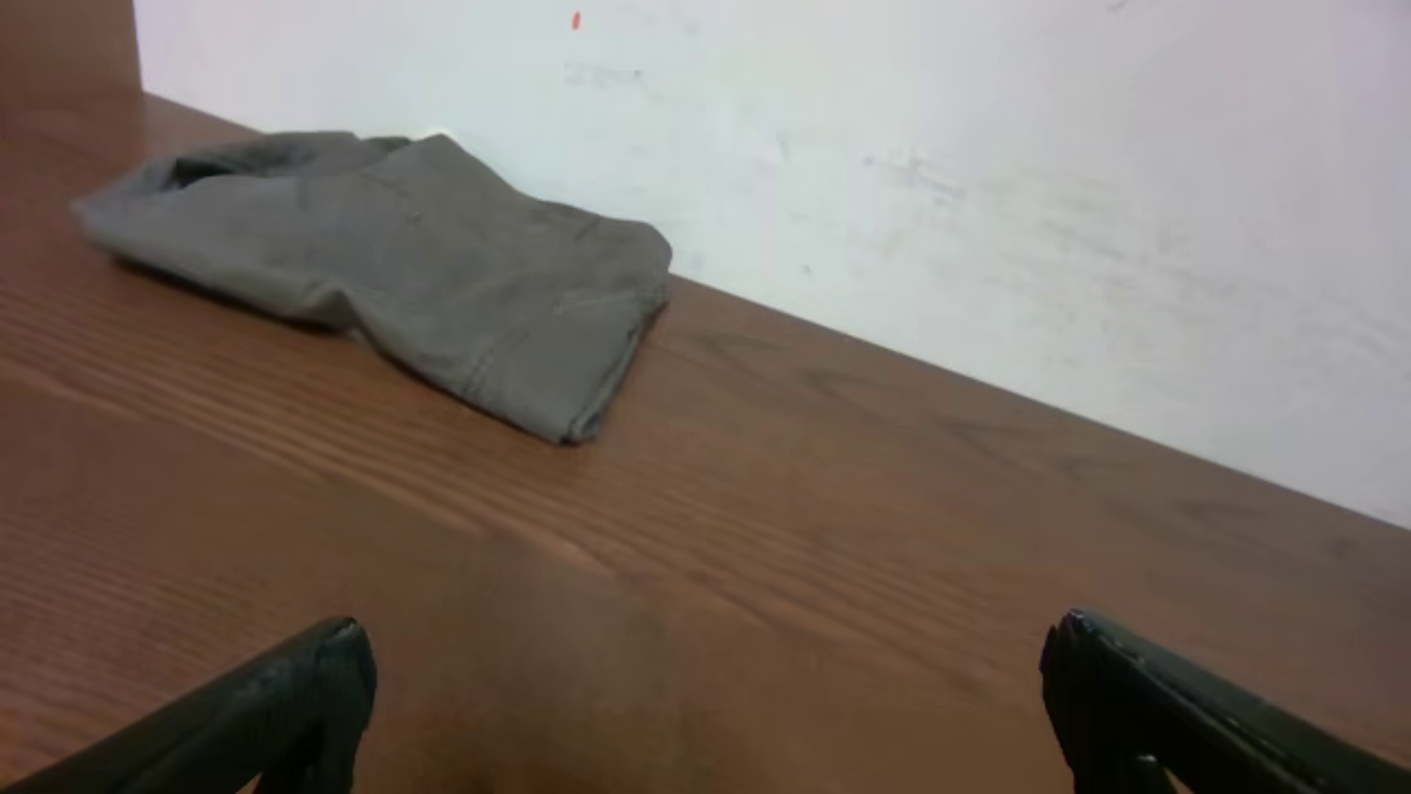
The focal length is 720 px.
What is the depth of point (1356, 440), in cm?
60.3
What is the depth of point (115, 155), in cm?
49.7
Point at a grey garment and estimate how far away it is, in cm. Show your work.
Position in the image: (369, 234)
Opposite edges: (188, 154), (633, 347)
Span in the image = √((633 − 188)² + (347 − 154)²) = 485 px
Actual span ≈ 30.7 cm
Distance from the camera = focal length × actual span ÷ span in the image = 720 × 30.7 ÷ 485 = 45.6 cm
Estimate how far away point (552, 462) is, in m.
0.371
